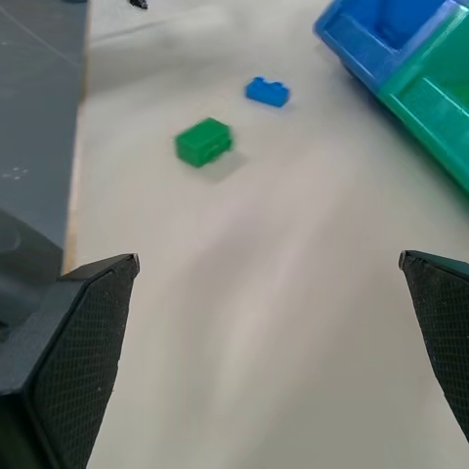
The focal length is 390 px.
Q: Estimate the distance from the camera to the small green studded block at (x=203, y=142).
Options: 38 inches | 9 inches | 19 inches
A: 9 inches
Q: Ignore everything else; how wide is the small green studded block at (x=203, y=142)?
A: 1 inch.
